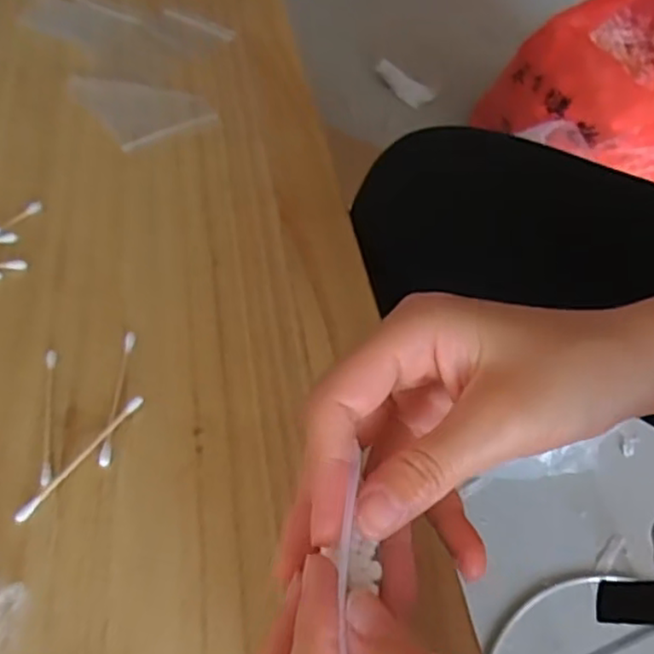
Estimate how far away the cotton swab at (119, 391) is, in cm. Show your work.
Endpoints: (131, 331), (103, 467)
Physical size ~ 6.6 cm
Size in the image = sqrt((131 - 103)**2 + (467 - 331)**2) = 139 px
Focal length ~ 660 px
Distance from the camera = focal length * physical size / size in the image = 660 * 6.6 / 139 = 31.3 cm
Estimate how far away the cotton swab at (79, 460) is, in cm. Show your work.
Endpoints: (16, 522), (142, 397)
Physical size ~ 7.8 cm
Size in the image = sqrt((142 - 16)**2 + (522 - 397)**2) = 177 px
Distance from the camera = focal length * physical size / size in the image = 660 * 7.8 / 177 = 29.1 cm
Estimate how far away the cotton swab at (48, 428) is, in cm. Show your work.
Endpoints: (52, 349), (45, 487)
Physical size ~ 6.4 cm
Size in the image = sqrt((52 - 45)**2 + (487 - 349)**2) = 138 px
Distance from the camera = focal length * physical size / size in the image = 660 * 6.4 / 138 = 30.6 cm
